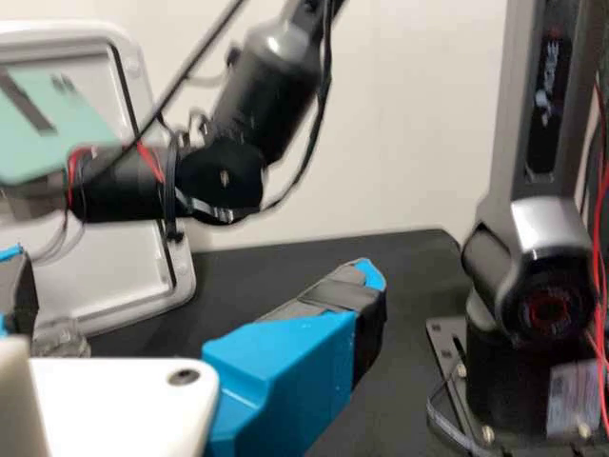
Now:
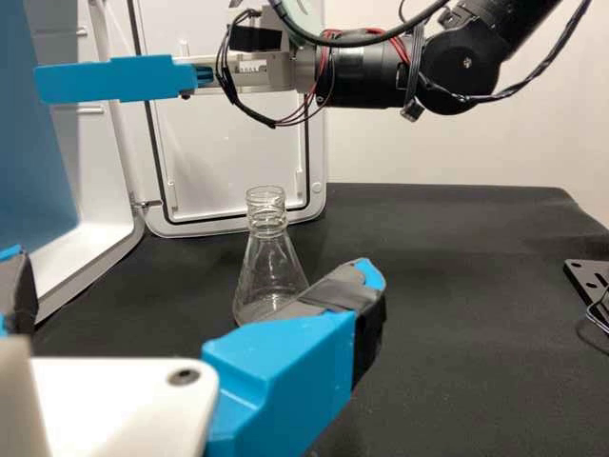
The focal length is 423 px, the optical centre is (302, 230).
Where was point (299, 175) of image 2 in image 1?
[159, 261]
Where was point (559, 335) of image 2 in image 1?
[408, 429]
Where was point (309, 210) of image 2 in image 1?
[180, 294]
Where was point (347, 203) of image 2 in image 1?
[229, 274]
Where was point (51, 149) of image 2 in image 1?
out of view
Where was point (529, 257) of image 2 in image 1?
[395, 322]
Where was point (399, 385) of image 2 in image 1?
out of view
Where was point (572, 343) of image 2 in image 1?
[419, 438]
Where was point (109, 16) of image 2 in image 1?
out of view
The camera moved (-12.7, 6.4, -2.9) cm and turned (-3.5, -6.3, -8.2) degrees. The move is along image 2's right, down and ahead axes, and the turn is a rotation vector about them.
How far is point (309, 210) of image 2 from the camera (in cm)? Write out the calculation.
In image 1: (180, 294)
Lens distortion: small
Corrected for the turn = (180, 294) rotated by (3.5, 6.3, 8.2) degrees = (224, 252)
Disparity in x = 224 - 309 = -85 px
Pixels from centre = 224 - 302 = -78 px
Depth = (focal length × move right - pixels from centre × move ahead) / disparity = (423 × (-12.7) - (-78) × (-2.9)) / (-85) = (-5372.1 - 226.2) / (-85) = -5598.3 / (-85) = 65.9 cm
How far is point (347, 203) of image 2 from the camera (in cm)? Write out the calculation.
In image 1: (229, 274)
Lens distortion: small
Corrected for the turn = (229, 274) rotated by (3.5, 6.3, 8.2) degrees = (273, 240)
Disparity in x = 273 - 347 = -74 px
Pixels from centre = 273 - 302 = -29 px
Depth = (focal length × move right - pixels from centre × move ahead) / disparity = (423 × (-12.7) - (-29) × (-2.9)) / (-74) = (-5372.1 - 84.1) / (-74) = -5456.2 / (-74) = 73.7 cm
